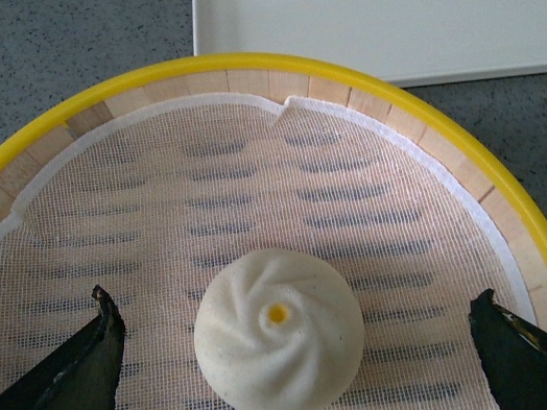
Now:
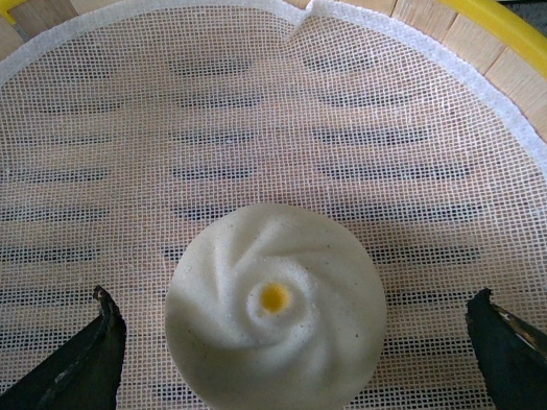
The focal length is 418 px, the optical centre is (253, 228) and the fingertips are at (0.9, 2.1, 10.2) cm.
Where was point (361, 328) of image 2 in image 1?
[343, 333]
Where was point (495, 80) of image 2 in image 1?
[426, 148]
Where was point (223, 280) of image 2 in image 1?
[240, 304]
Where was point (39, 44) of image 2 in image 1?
[84, 141]
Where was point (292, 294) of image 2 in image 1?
[291, 310]
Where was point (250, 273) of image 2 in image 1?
[259, 298]
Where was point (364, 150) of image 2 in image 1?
[338, 204]
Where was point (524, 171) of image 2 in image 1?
[457, 212]
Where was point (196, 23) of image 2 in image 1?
[202, 117]
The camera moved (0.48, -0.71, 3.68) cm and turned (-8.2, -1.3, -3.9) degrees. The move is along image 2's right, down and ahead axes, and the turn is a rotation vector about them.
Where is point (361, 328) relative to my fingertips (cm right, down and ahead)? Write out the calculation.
Match in image 1: (343, 333)
Lens distortion: small
Without the rotation = (343, 333) rotated by (8.2, 1.3, 3.9) degrees = (345, 278)
Disparity in y = 278 - 328 = -50 px
Pixels from centre = 278 - 228 = 50 px
Depth = (focal length · move down - pixels from centre · move ahead) / disparity = (418 · (-0.71) - 50 · 3.68) / (-50) = (-296.78 - 184) / (-50) = -480.78 / (-50) = 9.6 cm
Right of the camera = (x - centre x) · depth / focal length = (361 - 253) · 9.6 / 418 = 2.5 cm
Down from the camera = (y - centre y) · depth / focal length = (328 - 228) · 9.6 / 418 = 2.3 cm
From the fingertips = (right, down, depth) - fingertips = (2.5, 2.3, 9.6) - (0.9, 2.1, 10.2) = (1.6, 0.2, -0.6) cm
Between the fingers? yes
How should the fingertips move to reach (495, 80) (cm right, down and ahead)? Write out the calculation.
Match in image 1: (426, 148)
Lens distortion: small
Without the rotation = (426, 148) rotated by (8.2, 1.3, 3.9) degrees = (451, 96)
Disparity in x = 451 - 495 = -44 px
Pixels from centre = 451 - 253 = 198 px
Depth = (focal length · move right - pixels from centre · move ahead) / disparity = (418 · 0.48 - 198 · 3.68) / (-44) = (200.64 - 728.64) / (-44) = -528 / (-44) = 12.0 cm
Right of the camera = (x - centre x) · depth / focal length = (495 - 253) · 12.0 / 418 = 6.9 cm
Down from the camera = (y - centre y) · depth / focal length = (80 - 228) · 12.0 / 418 = -4.2 cm
From the fingertips = (right, down, depth) - fingertips = (6.9, -4.2, 12.0) - (0.9, 2.1, 10.2) = (6.0, -6.3, 1.8) cm
Between the fingers? no
